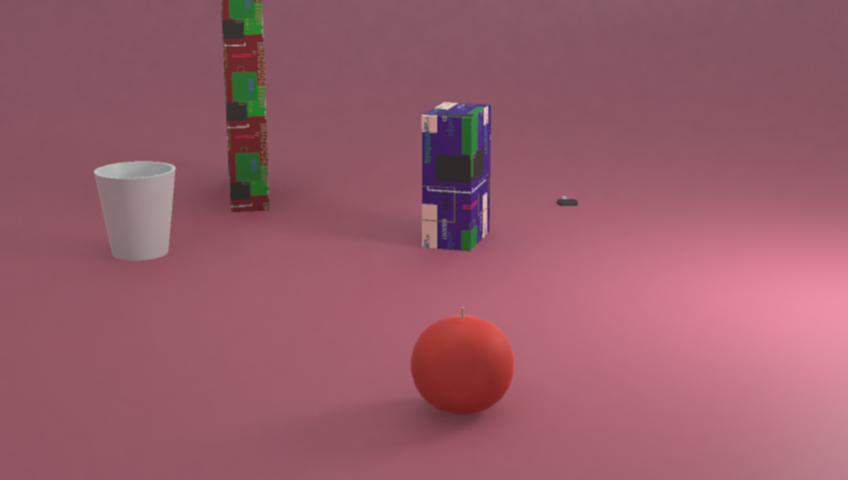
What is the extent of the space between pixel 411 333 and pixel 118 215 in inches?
16.40

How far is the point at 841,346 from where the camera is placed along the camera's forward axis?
1178mm

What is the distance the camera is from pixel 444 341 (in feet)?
3.270

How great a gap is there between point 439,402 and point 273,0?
3.985 metres

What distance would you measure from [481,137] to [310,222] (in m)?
0.264

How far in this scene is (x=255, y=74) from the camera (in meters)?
1.627

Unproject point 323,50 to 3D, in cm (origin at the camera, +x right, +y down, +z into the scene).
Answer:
(-26.3, -49.7, 332.7)

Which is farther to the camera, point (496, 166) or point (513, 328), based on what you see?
point (496, 166)

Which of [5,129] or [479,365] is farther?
[5,129]

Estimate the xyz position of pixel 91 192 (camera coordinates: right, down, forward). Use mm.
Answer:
(-466, -67, 1780)

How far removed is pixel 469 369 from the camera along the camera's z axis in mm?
987

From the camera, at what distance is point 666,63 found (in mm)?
3067

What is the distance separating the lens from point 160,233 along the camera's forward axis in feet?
4.782

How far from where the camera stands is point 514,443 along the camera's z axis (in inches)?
38.34

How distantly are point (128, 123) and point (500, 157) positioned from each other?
28.54 inches

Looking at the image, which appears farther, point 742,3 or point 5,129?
point 742,3

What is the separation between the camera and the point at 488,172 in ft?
5.064
